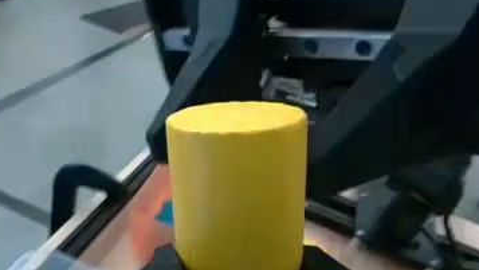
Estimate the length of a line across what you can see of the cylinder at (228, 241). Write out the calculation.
Actual span ~ 2.8 cm
Opposite edges: (175, 241), (302, 241)
Span in the image = 302 - 175 = 127 px
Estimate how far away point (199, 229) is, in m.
0.091
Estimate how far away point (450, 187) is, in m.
0.565
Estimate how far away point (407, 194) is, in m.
0.594
